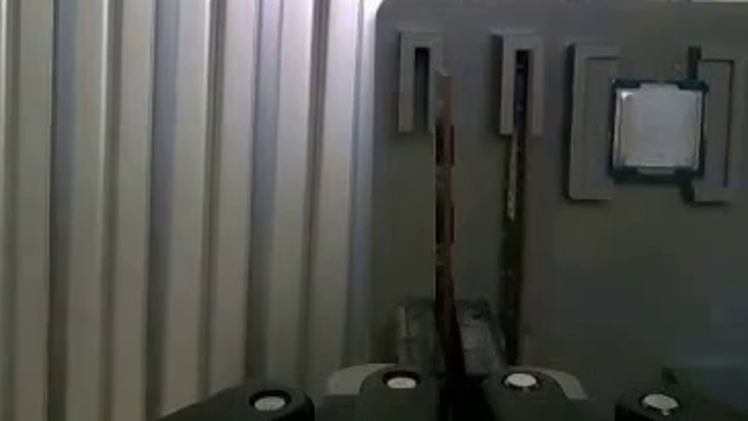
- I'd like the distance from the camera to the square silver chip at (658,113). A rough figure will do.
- From the lens, the square silver chip at (658,113) is about 12 inches away.
